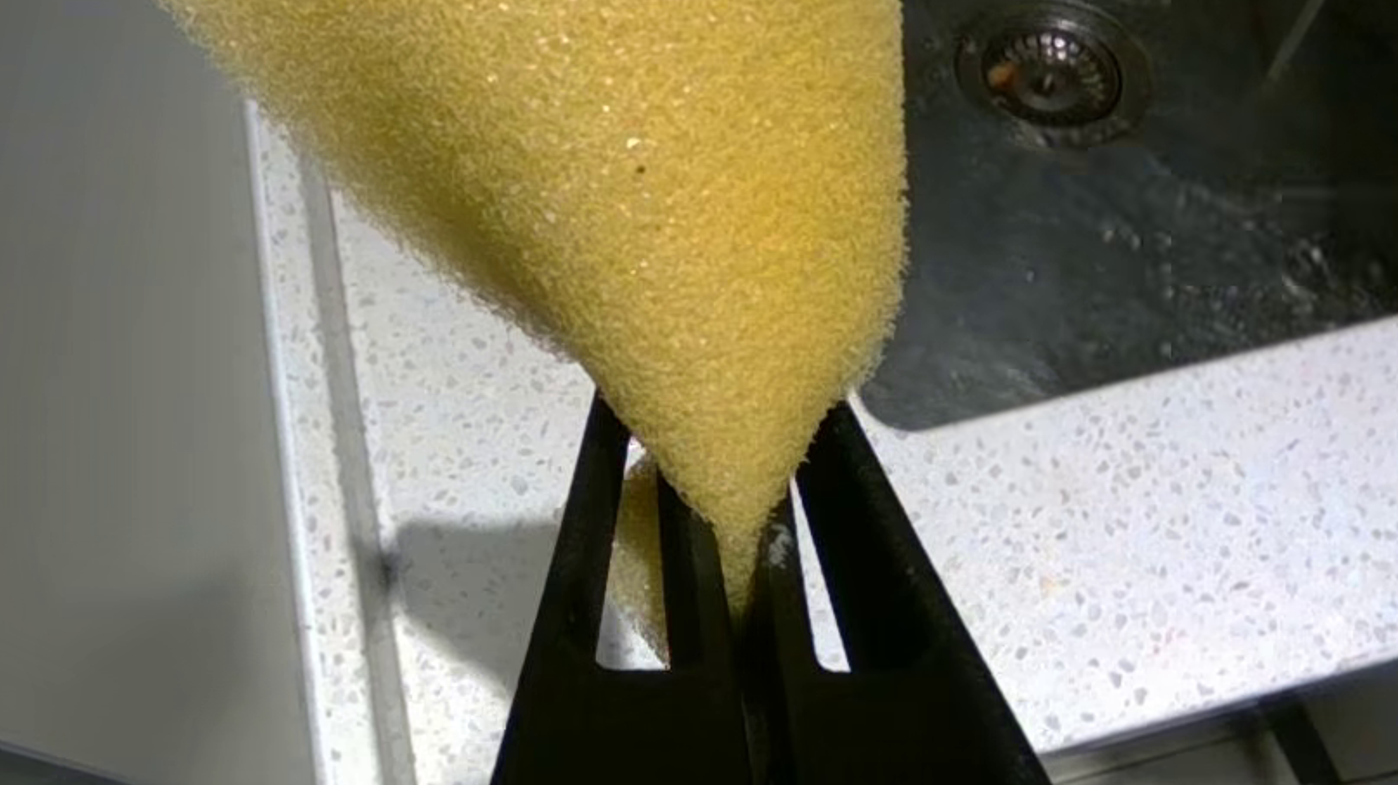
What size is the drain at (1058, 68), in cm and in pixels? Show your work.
True span ≈ 11.3 cm
Edge pixels: (982, 19), (1136, 119)
Span in pixels = √((1136 − 982)² + (119 − 19)²) = 184 px
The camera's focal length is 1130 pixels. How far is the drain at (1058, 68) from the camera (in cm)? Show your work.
Depth = focal length × true span ÷ span in pixels = 1130 × 11.3 ÷ 184 = 69.4 cm
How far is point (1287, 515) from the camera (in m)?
0.33
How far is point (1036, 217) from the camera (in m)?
0.64
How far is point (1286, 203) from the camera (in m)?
0.63
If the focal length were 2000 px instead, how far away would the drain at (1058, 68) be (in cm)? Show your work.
Depth = focal length × true span ÷ span in pixels = 2000 × 11.3 ÷ 184 = 122.8 cm
